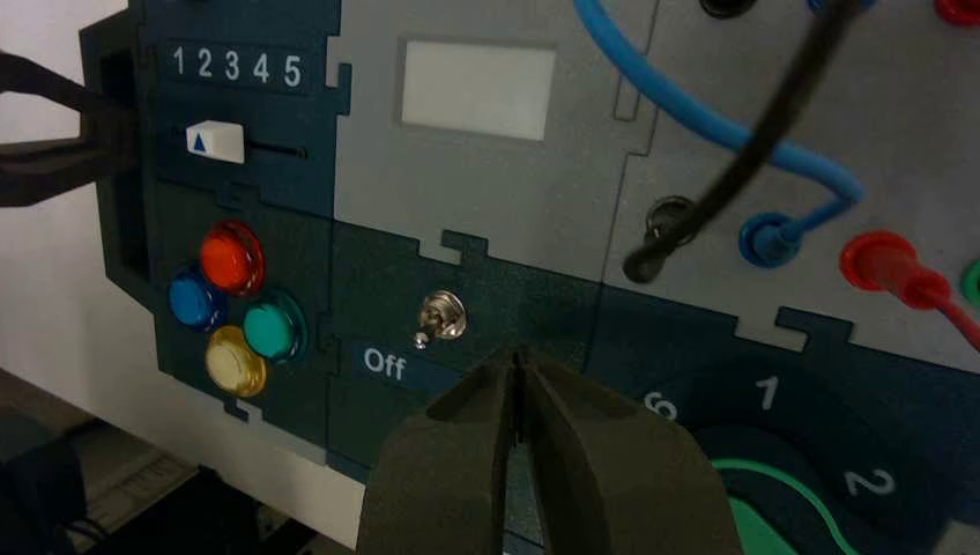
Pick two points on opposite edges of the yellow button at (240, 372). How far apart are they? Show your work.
Actual size ≈ 3.3 cm
Edge pixels: (211, 335), (257, 393)
Size in the image = √((257 − 211)² + (393 − 335)²) = 74 px
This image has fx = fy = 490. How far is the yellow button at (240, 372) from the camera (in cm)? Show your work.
Distance = focal length × actual size ÷ size in the image = 490 × 3.3 ÷ 74 = 21.9 cm
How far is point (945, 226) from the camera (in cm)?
10.7
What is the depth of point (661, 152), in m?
0.128
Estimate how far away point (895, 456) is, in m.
0.120
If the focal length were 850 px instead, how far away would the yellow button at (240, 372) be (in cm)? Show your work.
Distance = focal length × actual size ÷ size in the image = 850 × 3.3 ÷ 74 = 37.9 cm
